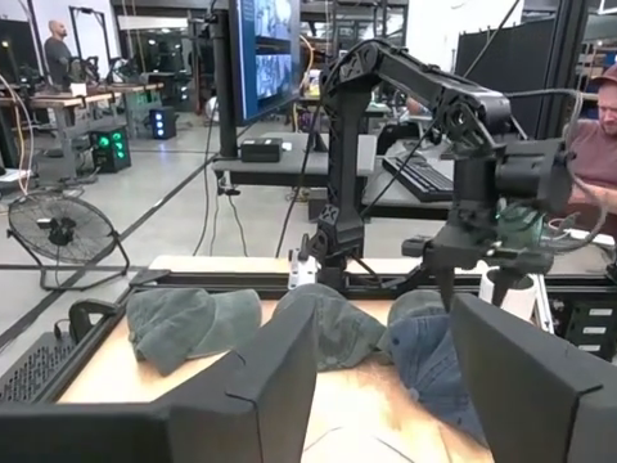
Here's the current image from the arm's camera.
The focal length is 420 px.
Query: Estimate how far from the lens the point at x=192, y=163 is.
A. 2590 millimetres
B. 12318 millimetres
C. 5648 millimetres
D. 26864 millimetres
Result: C
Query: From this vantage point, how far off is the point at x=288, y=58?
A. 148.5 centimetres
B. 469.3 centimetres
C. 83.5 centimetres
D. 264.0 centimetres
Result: A
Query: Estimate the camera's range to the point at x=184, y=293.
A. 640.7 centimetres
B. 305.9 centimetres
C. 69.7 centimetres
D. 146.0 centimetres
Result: C
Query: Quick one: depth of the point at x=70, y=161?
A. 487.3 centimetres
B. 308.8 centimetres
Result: A
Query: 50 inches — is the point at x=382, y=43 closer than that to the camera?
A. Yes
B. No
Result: A
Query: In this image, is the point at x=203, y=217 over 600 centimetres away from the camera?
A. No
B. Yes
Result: A
